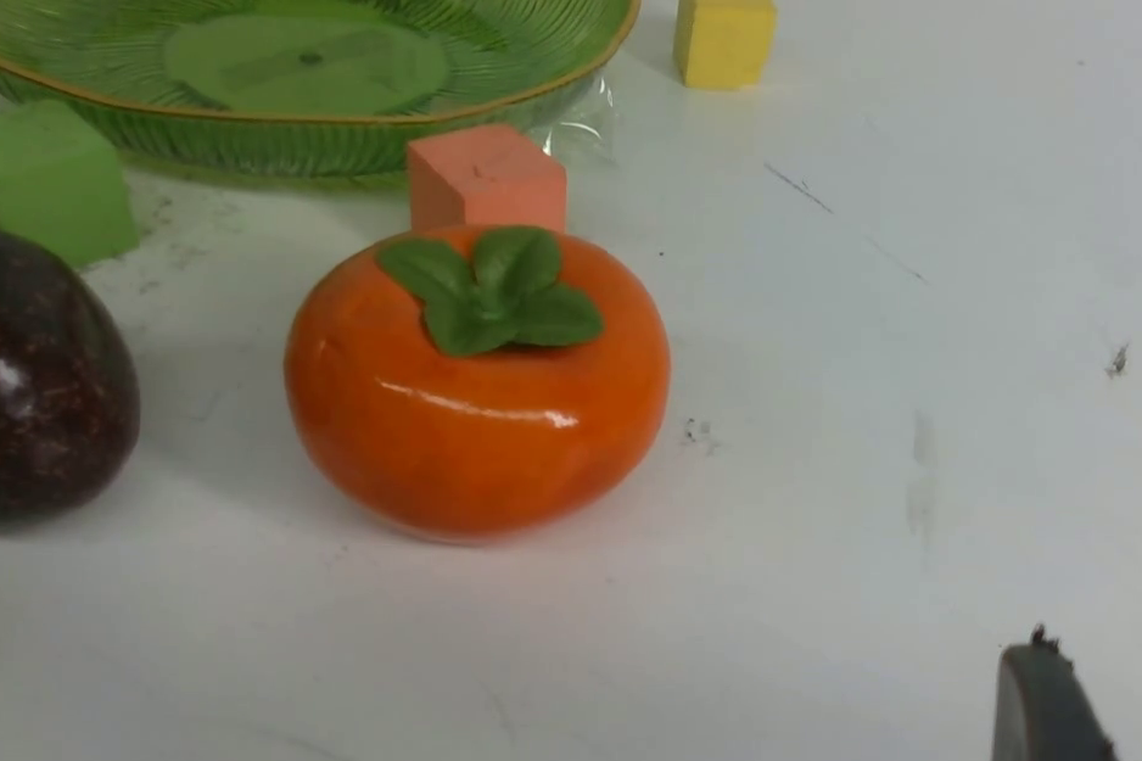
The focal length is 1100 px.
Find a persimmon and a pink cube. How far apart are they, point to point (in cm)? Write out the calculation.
Persimmon: at (480, 361), depth ≈ 23.9 cm
Pink cube: at (486, 180), depth ≈ 33.0 cm
Offset in the image plane ≈ 6.4 cm
Depth offset = 33.0 − 23.9 = 9.1 cm
Straight-line distance = √(offset in the image plane² + depth offset²) = √(6.4² + 9.1²) = 11.1 cm
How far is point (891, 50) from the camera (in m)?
0.528
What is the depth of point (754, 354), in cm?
34.5
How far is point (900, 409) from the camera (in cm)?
33.7
